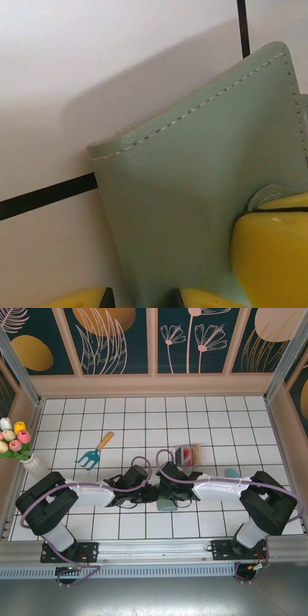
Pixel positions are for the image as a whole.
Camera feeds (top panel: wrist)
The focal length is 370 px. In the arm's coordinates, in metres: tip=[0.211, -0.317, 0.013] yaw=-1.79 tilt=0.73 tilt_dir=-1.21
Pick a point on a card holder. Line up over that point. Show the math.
Card holder: pixel (204, 160)
Going straight down, the gripper lands at: (142, 305)
Error right in the picture ≈ 0.012 m
Error up in the picture ≈ 0.038 m
Picture right, in the arm's axes = (cos(yaw), sin(yaw)) = (cos(-1.79), sin(-1.79)) = (-0.217, -0.976)
Picture up, in the arm's axes = (-sin(yaw), cos(yaw)) = (0.976, -0.217)
Move = error right · picture right + error up · picture up = 0.012 · (-0.217, -0.976) + 0.038 · (0.976, -0.217) = (0.034, -0.020) m
New position = tip + move = (0.211, -0.317) + (0.034, -0.020) = (0.245, -0.337) m
Distance to move = √(0.034² + (-0.020)²) = 0.039 m
Lined up to begin with (within 0.02 m)? 0.039 ≥ 0.02, so no
